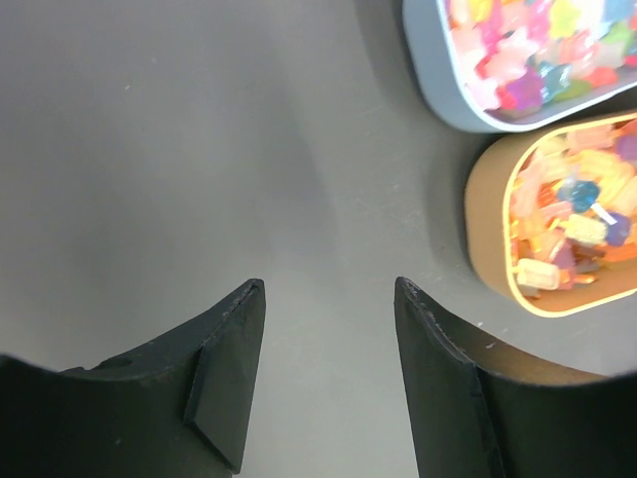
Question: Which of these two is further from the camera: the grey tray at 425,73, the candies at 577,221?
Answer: The candies.

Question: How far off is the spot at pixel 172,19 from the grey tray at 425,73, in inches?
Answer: About 4.8 inches.

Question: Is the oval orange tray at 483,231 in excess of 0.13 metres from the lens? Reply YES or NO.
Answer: YES.

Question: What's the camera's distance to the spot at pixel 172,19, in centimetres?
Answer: About 18.3 centimetres.

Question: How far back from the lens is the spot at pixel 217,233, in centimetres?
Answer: About 20.7 centimetres.

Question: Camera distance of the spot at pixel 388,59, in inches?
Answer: About 8.2 inches.

